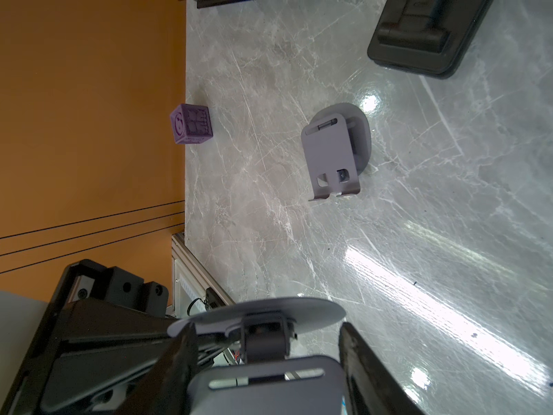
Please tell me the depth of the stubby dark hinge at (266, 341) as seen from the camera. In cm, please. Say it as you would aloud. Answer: Nine centimetres.
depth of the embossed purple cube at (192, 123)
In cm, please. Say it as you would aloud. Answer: Forty-two centimetres.
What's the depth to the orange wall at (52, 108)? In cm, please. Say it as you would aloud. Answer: Forty-two centimetres.
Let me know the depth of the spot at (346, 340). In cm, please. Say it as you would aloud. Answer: Eight centimetres.
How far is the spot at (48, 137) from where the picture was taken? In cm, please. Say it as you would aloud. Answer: Forty-three centimetres.
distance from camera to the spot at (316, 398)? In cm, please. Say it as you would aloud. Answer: Seven centimetres.
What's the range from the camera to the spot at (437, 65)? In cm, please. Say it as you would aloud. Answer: Eighteen centimetres.
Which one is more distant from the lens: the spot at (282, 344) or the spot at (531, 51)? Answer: The spot at (531, 51).
